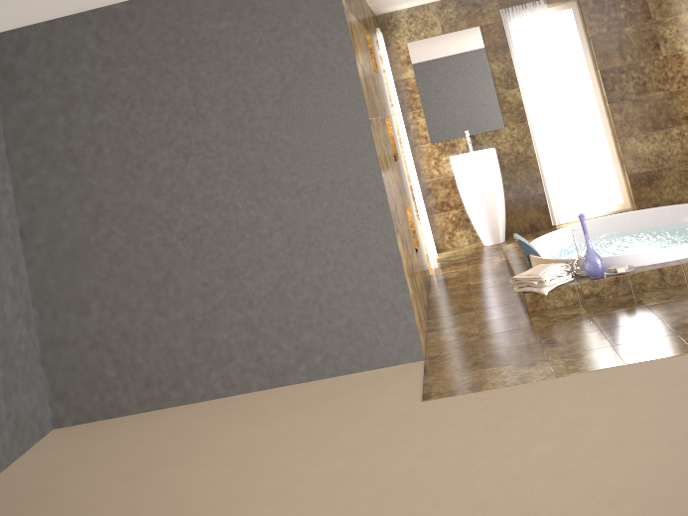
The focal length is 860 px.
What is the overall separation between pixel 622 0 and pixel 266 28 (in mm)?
4844

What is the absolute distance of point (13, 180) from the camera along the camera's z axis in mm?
5487

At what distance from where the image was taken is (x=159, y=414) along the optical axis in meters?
5.51

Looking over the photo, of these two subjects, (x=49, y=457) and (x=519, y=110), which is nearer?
(x=49, y=457)

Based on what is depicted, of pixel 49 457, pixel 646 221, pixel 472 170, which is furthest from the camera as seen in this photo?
pixel 472 170

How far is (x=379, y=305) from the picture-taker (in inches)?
211

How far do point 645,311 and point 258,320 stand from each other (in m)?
2.27

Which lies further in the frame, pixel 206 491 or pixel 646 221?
pixel 646 221

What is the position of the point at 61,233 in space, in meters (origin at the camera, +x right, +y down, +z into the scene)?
(-1.78, -0.15, 5.51)

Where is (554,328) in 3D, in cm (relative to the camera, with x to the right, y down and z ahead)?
(123, 39, 540)

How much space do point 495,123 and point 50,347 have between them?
5023 mm

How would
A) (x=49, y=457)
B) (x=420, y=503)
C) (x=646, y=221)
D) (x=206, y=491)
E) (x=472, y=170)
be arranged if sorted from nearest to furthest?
1. (x=420, y=503)
2. (x=206, y=491)
3. (x=49, y=457)
4. (x=646, y=221)
5. (x=472, y=170)

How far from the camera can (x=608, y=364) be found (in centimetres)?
458

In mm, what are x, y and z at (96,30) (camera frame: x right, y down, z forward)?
(-1580, -1409, 5271)

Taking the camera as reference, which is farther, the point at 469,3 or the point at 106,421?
the point at 469,3

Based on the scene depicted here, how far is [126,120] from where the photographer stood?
534 centimetres

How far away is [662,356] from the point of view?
14.8 feet

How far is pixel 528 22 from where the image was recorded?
8.58 m

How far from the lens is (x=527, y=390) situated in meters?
4.49

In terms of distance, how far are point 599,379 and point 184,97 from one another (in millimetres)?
2799

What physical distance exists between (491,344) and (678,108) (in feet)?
14.8

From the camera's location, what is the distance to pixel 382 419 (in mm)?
4549

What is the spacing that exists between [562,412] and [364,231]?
5.38ft
